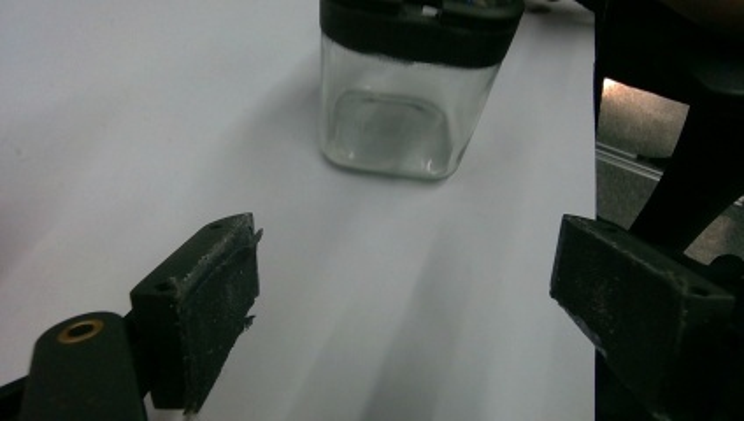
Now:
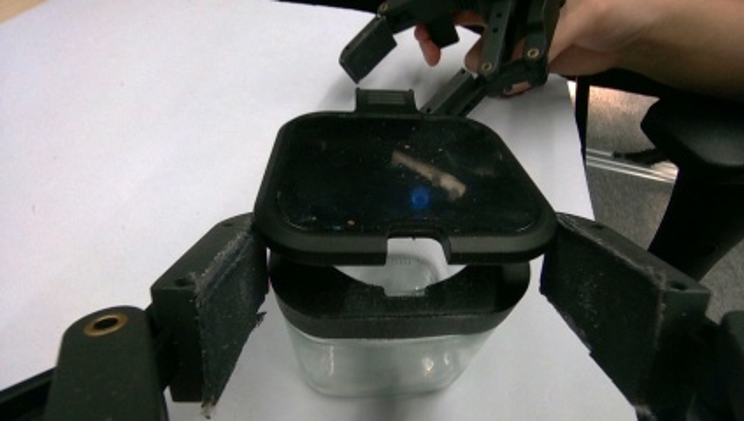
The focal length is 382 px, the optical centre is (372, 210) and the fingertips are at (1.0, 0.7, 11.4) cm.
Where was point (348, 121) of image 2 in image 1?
out of view
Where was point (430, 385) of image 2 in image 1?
[431, 174]
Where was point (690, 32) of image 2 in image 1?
out of view
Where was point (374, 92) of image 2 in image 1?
out of view
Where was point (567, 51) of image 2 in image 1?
out of view
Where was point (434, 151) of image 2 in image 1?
out of view
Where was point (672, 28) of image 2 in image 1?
out of view
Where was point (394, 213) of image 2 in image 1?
out of view
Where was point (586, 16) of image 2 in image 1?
out of view
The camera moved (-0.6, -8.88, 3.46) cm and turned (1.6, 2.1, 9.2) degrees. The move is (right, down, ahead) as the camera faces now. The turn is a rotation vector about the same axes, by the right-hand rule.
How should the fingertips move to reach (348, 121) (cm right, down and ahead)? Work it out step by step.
In image 1: out of view, so can't triangulate
Depth by eye ≈ 12.0 cm
Right of the camera = (x − centre x) × depth / focal length = (348 − 372) × 12.0 / 382 = -0.8 cm
Down from the camera = (y − centre y) × depth / focal length = (121 − 210) × 12.0 / 382 = -2.8 cm
Offset = (right, down, depth) − fingertips = (-0.8, -2.8, 12.0) − (1.0, 0.7, 11.4) = (-1.8, -3.5, 0.6) cm
Between the fingers? no
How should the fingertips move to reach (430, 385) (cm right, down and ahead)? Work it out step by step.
In image 1: (431, 174)
Lens distortion: small
Without the rotation = (431, 174) rotated by (-1.6, -2.1, -9.2) degrees = (411, 177)
Disparity in y = 177 − 385 = -208 px
Pixels from centre = 177 − 210 = -33 px
Depth = (focal length × move down − pixels from centre × move ahead) / disparity = (382 × (-8.88) − (-33) × 3.46) / (-208) = (-3392.16 − (-114.18)) / (-208) = -3277.98 / (-208) = 15.8 cm
Right of the camera = (x − centre x) × depth / focal length = (430 − 372) × 15.8 / 382 = 2.4 cm
Down from the camera = (y − centre y) × depth / focal length = (385 − 210) × 15.8 / 382 = 7.2 cm
Offset = (right, down, depth) − fingertips = (2.4, 7.2, 15.8) − (1.0, 0.7, 11.4) = (1.4, 6.5, 4.4) cm
Between the fingers? no
